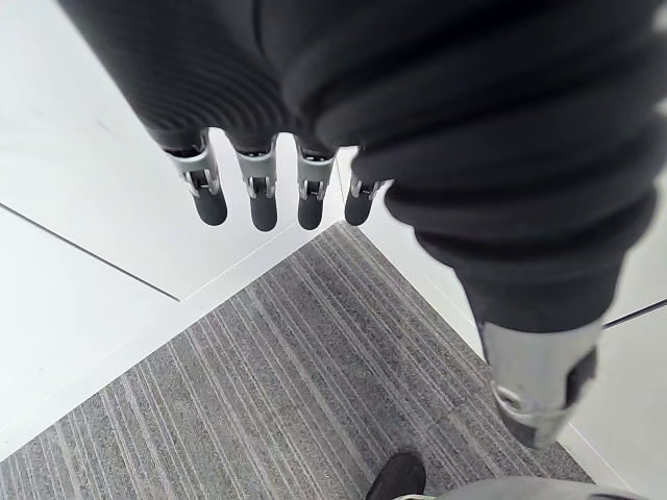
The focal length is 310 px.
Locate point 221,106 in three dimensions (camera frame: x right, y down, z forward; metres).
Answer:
(-0.028, -0.035, 0.074)

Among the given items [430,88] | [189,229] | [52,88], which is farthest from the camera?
[189,229]

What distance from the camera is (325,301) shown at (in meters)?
0.655

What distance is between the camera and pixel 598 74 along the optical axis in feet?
0.137

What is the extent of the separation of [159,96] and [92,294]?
515 millimetres

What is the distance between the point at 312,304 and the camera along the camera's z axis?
65.6 cm

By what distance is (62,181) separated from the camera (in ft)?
1.056

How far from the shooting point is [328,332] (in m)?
0.629

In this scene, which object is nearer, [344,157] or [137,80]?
[137,80]

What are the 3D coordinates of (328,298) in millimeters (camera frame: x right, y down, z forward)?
(-29, 83, 656)

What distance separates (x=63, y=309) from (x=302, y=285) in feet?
1.273

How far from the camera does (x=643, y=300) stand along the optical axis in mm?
185

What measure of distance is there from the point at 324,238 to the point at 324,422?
371 mm

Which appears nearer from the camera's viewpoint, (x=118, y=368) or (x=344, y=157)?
(x=344, y=157)

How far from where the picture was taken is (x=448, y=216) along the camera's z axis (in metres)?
0.064

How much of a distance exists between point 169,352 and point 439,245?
73.1 cm

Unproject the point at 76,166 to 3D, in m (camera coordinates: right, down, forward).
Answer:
(-0.270, -0.094, 0.319)

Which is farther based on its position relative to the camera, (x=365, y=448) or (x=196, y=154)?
(x=365, y=448)

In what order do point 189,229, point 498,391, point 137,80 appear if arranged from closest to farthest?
point 137,80 → point 498,391 → point 189,229

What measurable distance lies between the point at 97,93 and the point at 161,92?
299 millimetres

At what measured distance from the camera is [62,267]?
399 millimetres

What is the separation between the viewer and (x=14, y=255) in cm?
35.1

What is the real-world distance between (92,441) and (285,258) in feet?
1.707
